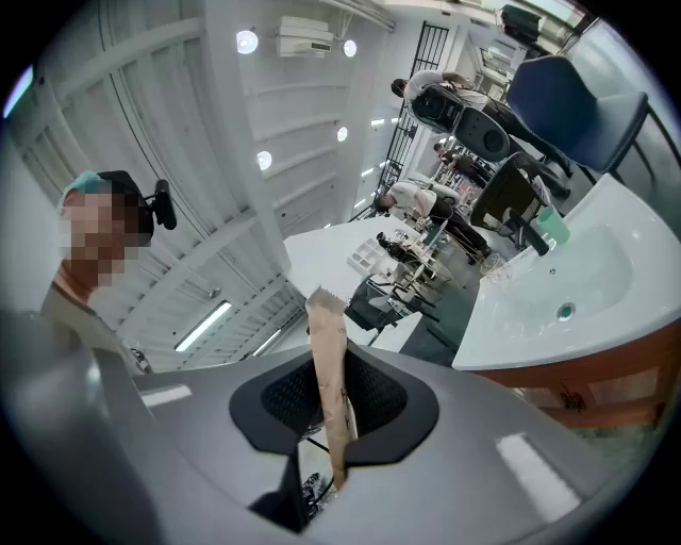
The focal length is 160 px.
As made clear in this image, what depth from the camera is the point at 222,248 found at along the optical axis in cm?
186.7

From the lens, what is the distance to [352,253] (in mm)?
4167

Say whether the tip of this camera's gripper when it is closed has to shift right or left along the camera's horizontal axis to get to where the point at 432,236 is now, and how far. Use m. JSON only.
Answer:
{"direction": "right", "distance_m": 0.999}

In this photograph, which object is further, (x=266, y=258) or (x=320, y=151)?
(x=320, y=151)

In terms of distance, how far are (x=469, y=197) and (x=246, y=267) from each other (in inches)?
213.82

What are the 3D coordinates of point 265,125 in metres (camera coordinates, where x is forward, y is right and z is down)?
(3.180, -1.997, -3.736)

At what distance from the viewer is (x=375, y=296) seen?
2477mm

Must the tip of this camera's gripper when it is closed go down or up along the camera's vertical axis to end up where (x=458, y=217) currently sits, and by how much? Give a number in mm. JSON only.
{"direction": "up", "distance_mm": 636}

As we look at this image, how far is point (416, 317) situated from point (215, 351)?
434.0 centimetres

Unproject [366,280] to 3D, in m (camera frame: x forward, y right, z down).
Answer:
(2.646, 0.415, 0.220)

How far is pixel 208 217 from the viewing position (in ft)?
4.765

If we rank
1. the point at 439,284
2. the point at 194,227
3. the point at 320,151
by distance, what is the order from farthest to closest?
the point at 320,151
the point at 439,284
the point at 194,227

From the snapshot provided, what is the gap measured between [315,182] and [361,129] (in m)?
2.609

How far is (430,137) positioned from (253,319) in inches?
290.99

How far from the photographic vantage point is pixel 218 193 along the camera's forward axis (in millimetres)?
1408

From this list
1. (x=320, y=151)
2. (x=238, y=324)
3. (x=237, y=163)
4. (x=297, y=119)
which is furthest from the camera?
(x=320, y=151)

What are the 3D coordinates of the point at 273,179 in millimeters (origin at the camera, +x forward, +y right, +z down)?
(4692, -2217, -2886)

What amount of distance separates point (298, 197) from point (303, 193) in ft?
0.868

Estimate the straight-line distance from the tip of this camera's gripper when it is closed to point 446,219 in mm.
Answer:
2021

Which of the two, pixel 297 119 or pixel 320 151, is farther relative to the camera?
pixel 320 151

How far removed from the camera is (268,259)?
279.8 cm

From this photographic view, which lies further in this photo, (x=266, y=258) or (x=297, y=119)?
(x=297, y=119)

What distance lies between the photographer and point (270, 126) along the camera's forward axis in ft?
10.887

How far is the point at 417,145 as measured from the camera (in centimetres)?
424.6

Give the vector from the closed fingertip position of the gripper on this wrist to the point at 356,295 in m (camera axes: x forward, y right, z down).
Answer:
(2.456, 0.255, 0.400)

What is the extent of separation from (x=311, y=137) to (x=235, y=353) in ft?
23.635

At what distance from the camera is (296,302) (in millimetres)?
4692
